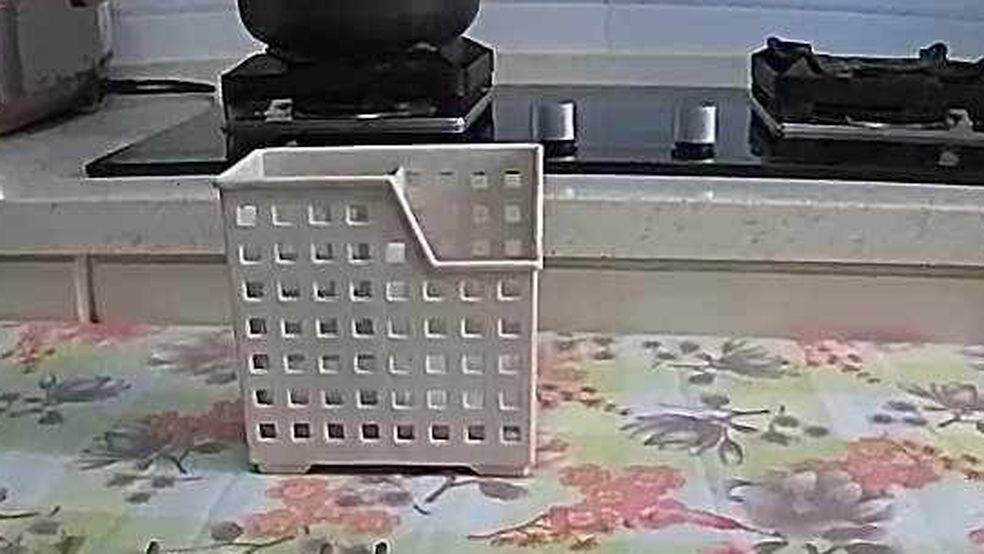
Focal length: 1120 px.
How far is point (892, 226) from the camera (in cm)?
67.2
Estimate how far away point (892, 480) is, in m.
0.523
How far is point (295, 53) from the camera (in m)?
0.933
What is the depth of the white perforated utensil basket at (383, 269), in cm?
52.1
